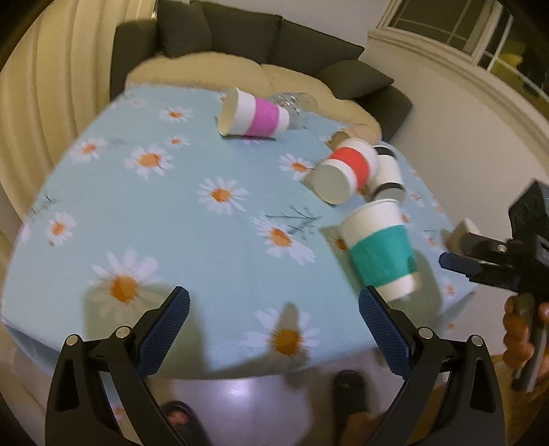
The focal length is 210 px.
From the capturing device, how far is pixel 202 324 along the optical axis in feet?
0.445

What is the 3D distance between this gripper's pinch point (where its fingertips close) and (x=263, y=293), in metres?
0.042

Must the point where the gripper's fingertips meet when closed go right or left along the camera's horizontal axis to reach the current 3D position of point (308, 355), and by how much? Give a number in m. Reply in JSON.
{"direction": "right", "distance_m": 0.026}

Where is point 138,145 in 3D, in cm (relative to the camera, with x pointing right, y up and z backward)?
(-17.9, 11.0, -21.8)

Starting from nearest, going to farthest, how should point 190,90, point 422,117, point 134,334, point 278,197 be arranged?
1. point 134,334
2. point 278,197
3. point 190,90
4. point 422,117

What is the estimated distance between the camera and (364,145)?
263 millimetres

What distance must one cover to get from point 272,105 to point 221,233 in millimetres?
211

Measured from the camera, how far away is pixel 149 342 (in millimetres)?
66

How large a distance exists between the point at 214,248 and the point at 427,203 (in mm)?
493

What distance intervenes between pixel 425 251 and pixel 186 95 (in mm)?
540

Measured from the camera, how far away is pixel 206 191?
21.1cm

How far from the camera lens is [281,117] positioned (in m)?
0.284

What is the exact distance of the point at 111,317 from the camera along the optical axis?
0.361ft

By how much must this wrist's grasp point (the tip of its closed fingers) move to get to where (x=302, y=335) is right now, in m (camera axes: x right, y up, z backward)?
(0.022, -0.050, -0.024)

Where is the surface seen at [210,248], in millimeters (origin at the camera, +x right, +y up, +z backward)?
(-56, -16, -176)

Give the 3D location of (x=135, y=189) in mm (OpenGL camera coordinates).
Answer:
(-144, 42, -181)

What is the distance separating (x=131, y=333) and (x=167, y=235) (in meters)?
0.117

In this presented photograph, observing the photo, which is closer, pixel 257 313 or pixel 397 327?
pixel 397 327

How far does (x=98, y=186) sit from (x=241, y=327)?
0.204 m

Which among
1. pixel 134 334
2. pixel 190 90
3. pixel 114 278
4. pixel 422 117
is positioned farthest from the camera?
pixel 422 117

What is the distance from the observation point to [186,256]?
0.163 m

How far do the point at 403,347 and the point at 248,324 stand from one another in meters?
0.113

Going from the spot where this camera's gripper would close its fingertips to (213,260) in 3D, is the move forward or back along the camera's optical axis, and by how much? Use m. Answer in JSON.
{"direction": "forward", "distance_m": 0.039}

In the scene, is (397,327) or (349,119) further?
(349,119)

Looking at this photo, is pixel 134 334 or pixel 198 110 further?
pixel 198 110

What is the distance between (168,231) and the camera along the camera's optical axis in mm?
170

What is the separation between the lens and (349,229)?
0.677 feet
